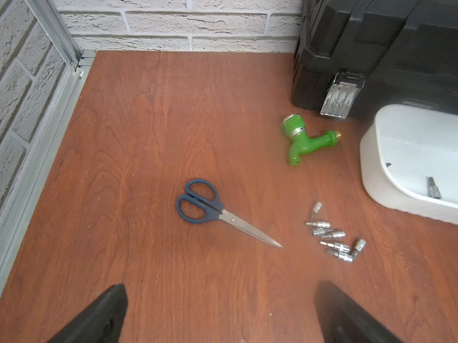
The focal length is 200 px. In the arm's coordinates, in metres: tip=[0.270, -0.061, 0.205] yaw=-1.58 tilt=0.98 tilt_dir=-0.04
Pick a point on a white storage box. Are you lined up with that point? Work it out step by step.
White storage box: pixel (376, 176)
Going straight down, the gripper lands at: (217, 292)
Gap right in the picture ≈ 0.234 m
Gap up in the picture ≈ 0.139 m
Picture right, in the arm's axes = (cos(yaw), sin(yaw)) = (cos(-1.58), sin(-1.58)) = (-0.009, -1.000)
Picture up, in the arm's axes = (-sin(yaw), cos(yaw)) = (1.000, -0.009)
Move = gap right × picture right + gap up × picture up = 0.234 × (-0.009, -1.000) + 0.139 × (1.000, -0.009) = (0.137, -0.235) m
New position = tip + move = (0.270, -0.061) + (0.137, -0.235) = (0.407, -0.296) m
Distance to move = √(0.137² + (-0.235)²) = 0.272 m
Lined up (within 0.02 m)? 0.272 ≥ 0.02, so no
